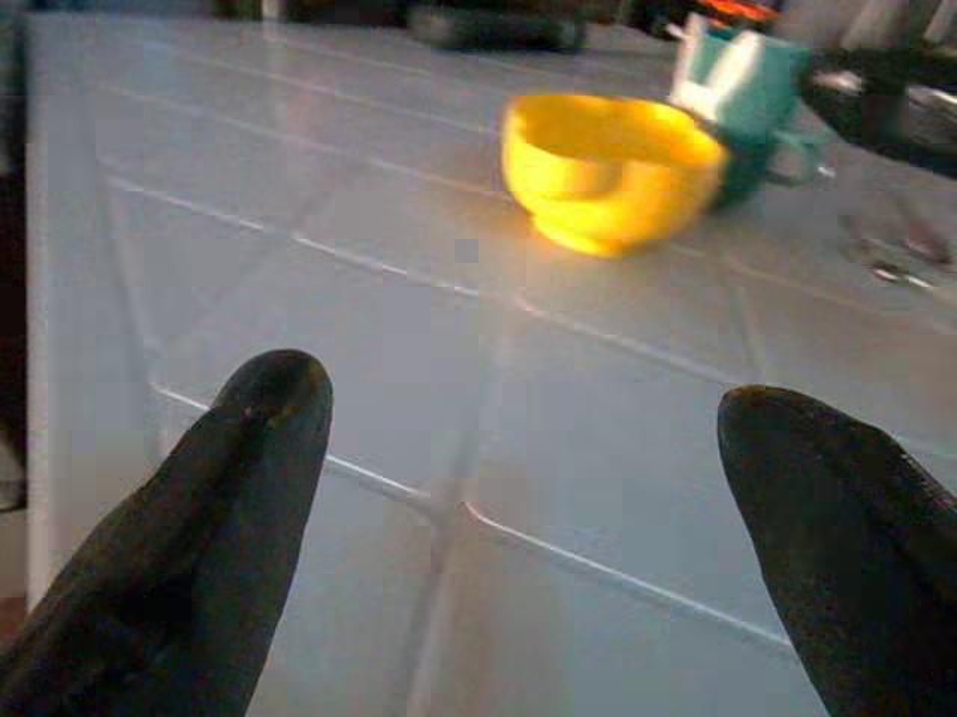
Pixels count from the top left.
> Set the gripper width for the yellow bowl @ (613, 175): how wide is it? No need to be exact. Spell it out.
Ten centimetres.
